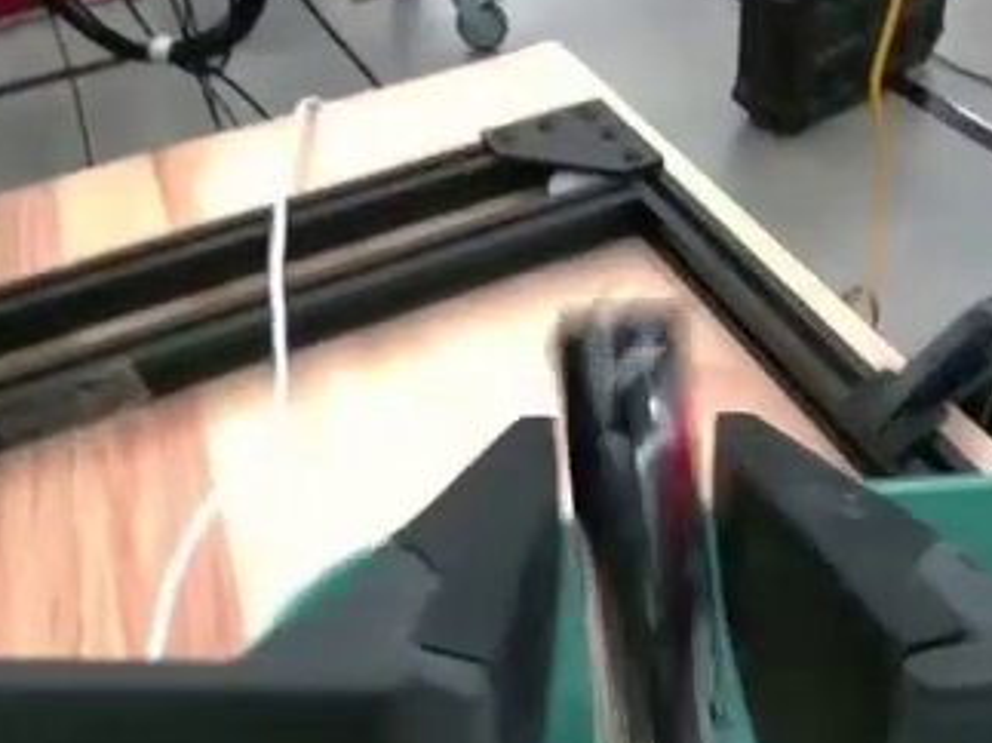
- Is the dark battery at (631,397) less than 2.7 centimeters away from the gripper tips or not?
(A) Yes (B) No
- A
